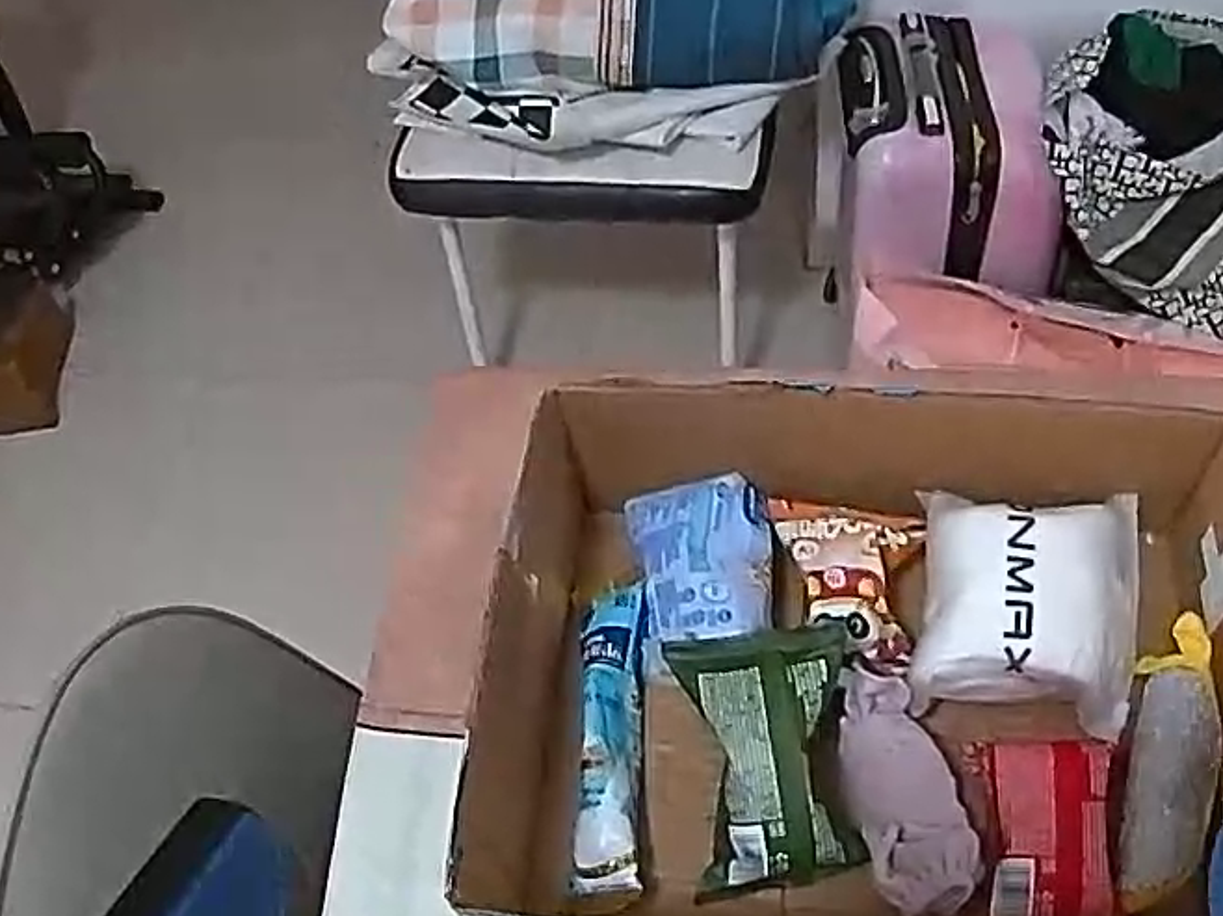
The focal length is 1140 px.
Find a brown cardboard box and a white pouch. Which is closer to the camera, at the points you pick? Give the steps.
Brown cardboard box: pixel (4, 389), depth ≈ 152.1 cm
White pouch: pixel (1026, 615), depth ≈ 50.1 cm
Compare the depths: 50.1 < 152.1
Closer to the camera: white pouch
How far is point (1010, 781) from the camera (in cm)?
48.6
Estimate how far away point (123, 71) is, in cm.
213.7
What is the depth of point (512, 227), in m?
1.761
